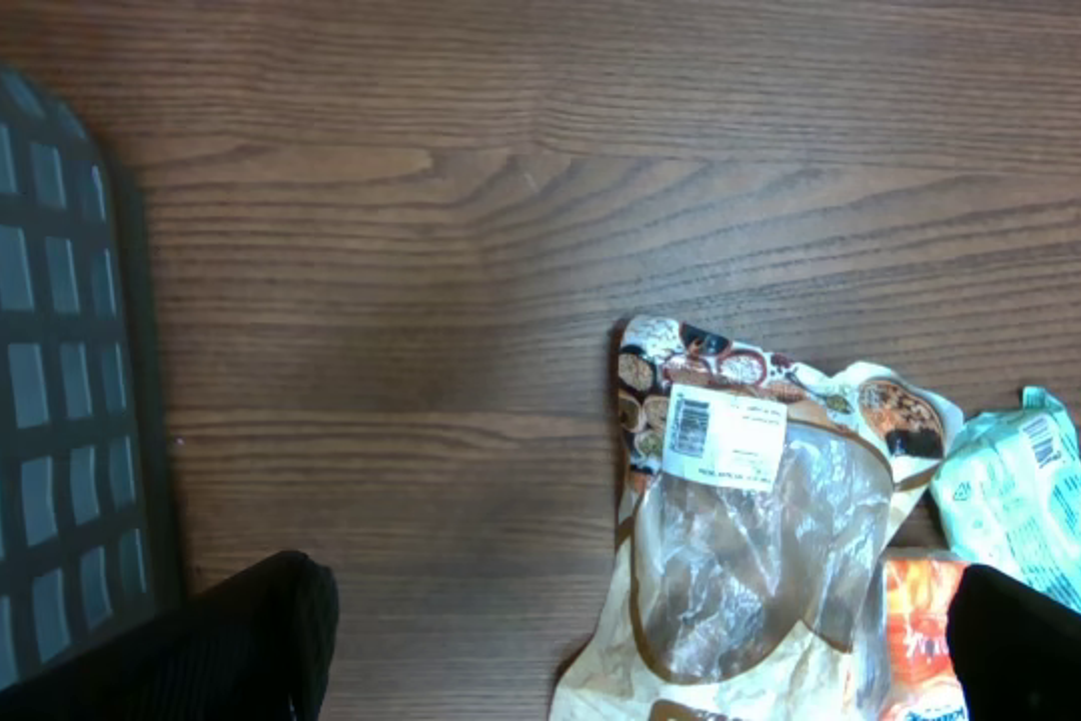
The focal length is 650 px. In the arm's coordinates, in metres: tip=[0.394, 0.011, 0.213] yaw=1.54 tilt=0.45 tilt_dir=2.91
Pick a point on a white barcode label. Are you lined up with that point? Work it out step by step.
White barcode label: at (725, 429)
Spot straight below the gripper: (591, 425)
Error right in the picture ≈ 0.054 m
Error up in the picture ≈ 0.004 m
Picture right, in the arm's axes = (cos(yaw), sin(yaw)) = (cos(1.54), sin(1.54)) = (0.031, 1.000)
Picture up, in the arm's axes = (-sin(yaw), cos(yaw)) = (-1.000, 0.031)
Move = error right × picture right + error up × picture up = 0.054 × (0.031, 1.000) + 0.004 × (-1.000, 0.031) = (-0.002, 0.054) m
Goal = tip + move = (0.394, 0.011) + (-0.002, 0.054) = (0.392, 0.065) m
Length of the move = √((-0.002)² + 0.054²) = 0.054 m
Lined up (within 0.02 m)? 0.054 ≥ 0.02, so no
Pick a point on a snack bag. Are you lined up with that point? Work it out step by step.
Snack bag: at (1027, 517)
Spot straight below the gripper: (591, 425)
Error right in the picture ≈ 0.210 m
Error up in the picture ≈ -0.044 m
Picture right, in the arm's axes = (cos(yaw), sin(yaw)) = (cos(1.54), sin(1.54)) = (0.031, 1.000)
Picture up, in the arm's axes = (-sin(yaw), cos(yaw)) = (-1.000, 0.031)
Move = error right × picture right + error up × picture up = 0.210 × (0.031, 1.000) + (-0.044) × (-1.000, 0.031) = (0.051, 0.209) m
Goal = tip + move = (0.394, 0.011) + (0.051, 0.209) = (0.445, 0.220) m
Length of the move = √(0.051² + 0.209²) = 0.215 m
Lined up (within 0.02 m)? 0.215 ≥ 0.02, so no
